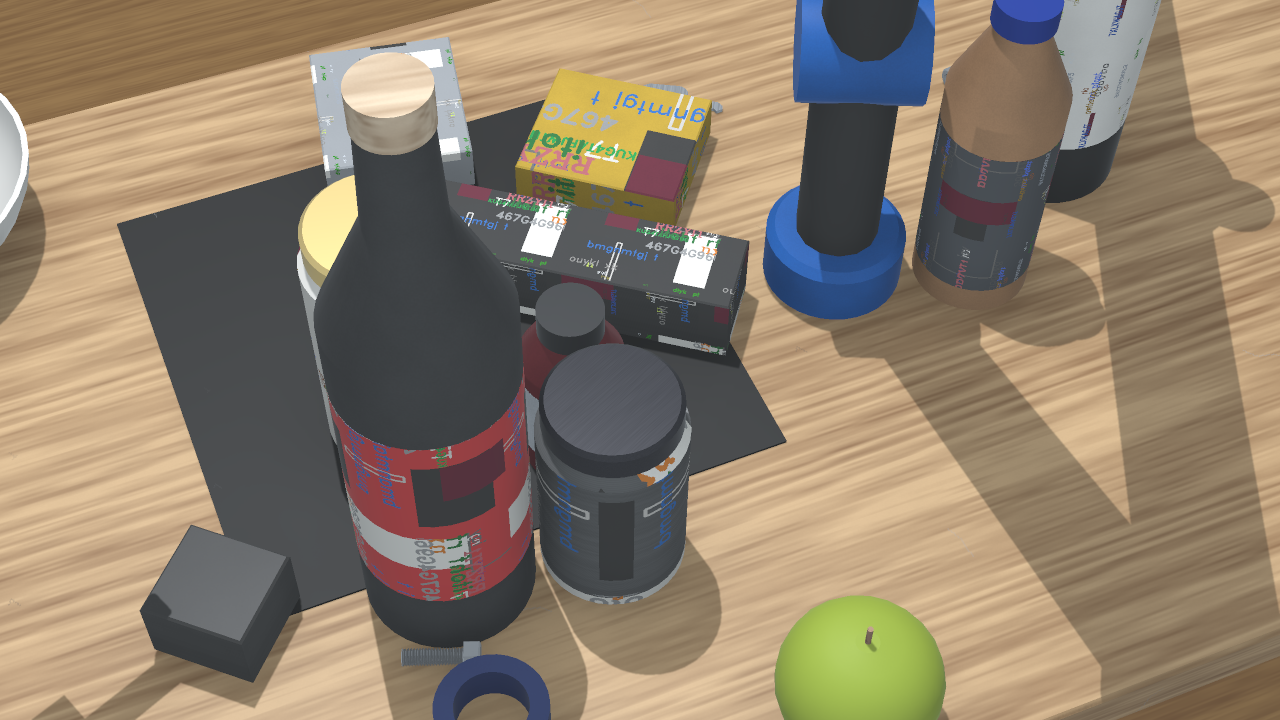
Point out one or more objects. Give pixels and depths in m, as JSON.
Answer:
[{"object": "block", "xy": [221, 603], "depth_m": 0.804}, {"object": "box", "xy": [614, 147], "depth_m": 0.980}]

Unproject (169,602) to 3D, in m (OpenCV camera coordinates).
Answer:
(-0.197, 0.102, 0.804)

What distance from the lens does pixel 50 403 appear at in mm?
911

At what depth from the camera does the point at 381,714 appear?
813mm

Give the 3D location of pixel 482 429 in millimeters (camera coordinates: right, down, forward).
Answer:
(-59, 26, 717)

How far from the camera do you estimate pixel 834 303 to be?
3.059ft

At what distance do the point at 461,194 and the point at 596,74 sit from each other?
14.6 centimetres

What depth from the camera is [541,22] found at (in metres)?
1.08

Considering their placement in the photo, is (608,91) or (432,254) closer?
(432,254)

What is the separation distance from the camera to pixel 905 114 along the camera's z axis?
1035 millimetres

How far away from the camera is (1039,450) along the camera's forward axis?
900 mm

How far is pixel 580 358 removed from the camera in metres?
0.79

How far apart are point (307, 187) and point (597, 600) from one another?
29.5cm

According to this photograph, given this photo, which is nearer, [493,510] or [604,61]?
[493,510]

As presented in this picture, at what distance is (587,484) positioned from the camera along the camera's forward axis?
2.526ft

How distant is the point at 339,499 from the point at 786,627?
0.21 metres

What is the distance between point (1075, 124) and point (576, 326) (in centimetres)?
29.7
